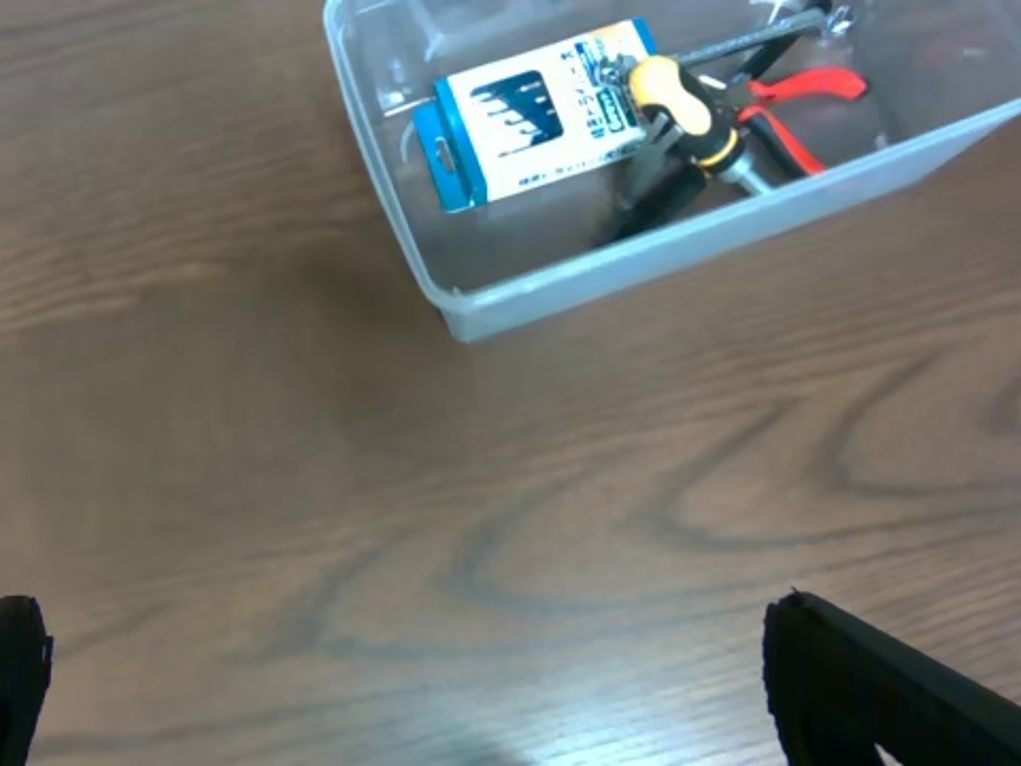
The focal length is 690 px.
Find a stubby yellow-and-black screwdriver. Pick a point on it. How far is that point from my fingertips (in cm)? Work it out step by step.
Where the fingertips would meet: pixel (416, 629), depth: about 9.5 cm
Stubby yellow-and-black screwdriver: pixel (666, 88), depth: about 34.8 cm
Forward = object depth - fingertip depth = 34.8 - 9.5 = 25.3 cm
Right of the fingertips: about 12.4 cm
Down from the fingertips: about -18.4 cm
Distance = sqrt(forward^2 + right^2 + down^2) = sqrt(25.3^2 + 12.4^2 + (-18.4)^2) = 33.7 cm
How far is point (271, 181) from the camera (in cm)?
43.7
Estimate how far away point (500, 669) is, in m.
0.360
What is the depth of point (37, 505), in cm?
40.0
